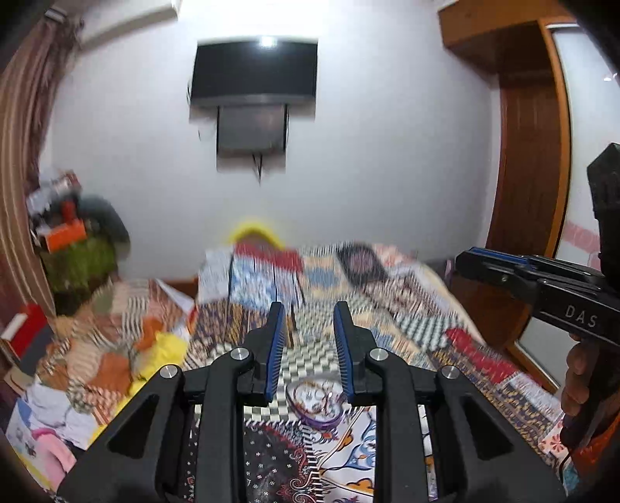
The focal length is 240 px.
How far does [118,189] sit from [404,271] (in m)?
1.70

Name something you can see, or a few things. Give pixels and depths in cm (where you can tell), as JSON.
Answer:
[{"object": "cluttered shelf", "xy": [73, 247]}, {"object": "wooden wardrobe", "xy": [531, 154]}, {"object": "wall-mounted TV", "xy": [254, 69], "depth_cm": 103.6}, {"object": "patchwork bed", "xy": [374, 314], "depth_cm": 54.8}, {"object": "round purple-rimmed jewelry tray", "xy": [316, 400], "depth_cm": 31.8}]

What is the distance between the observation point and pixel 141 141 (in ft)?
3.57

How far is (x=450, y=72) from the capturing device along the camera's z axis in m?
1.26

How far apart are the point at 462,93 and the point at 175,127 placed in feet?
7.00

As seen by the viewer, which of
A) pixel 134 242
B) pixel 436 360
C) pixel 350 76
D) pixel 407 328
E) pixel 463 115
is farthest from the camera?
pixel 463 115

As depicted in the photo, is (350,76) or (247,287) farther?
(350,76)

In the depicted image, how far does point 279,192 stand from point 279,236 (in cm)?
28.0

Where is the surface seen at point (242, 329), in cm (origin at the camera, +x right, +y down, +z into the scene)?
(-15.4, 18.2, 50.0)

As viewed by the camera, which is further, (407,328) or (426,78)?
(426,78)

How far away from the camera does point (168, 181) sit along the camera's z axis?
123.3 centimetres

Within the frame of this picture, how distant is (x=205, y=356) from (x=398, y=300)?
547 millimetres

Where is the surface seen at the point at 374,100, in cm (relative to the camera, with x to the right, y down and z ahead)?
(41.1, -96.8, 129.0)

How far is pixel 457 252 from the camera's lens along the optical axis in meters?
1.90

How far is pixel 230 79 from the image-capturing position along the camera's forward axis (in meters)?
1.03

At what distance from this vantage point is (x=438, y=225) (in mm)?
1735

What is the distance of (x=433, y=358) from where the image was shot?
396 millimetres

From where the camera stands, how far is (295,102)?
1.16 meters
